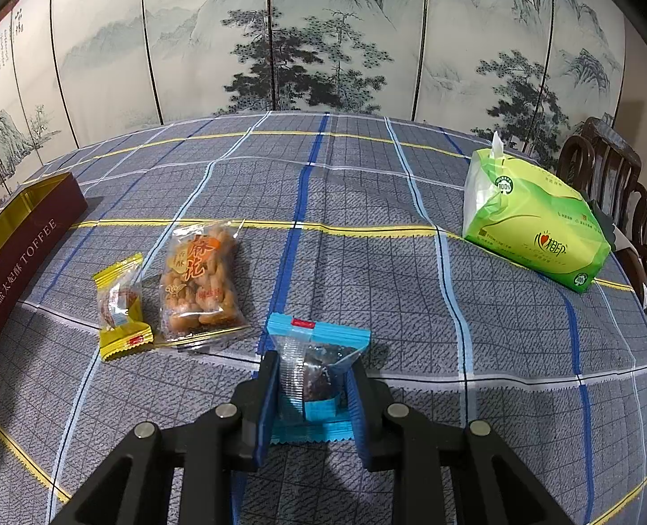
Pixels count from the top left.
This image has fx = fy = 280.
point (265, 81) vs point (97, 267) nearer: Point (97, 267).
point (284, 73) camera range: 0.740m.
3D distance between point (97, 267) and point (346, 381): 0.206m.
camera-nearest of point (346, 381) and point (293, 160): Point (346, 381).
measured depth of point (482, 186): 0.177m.
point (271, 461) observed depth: 0.090m.
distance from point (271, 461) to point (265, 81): 0.975m.
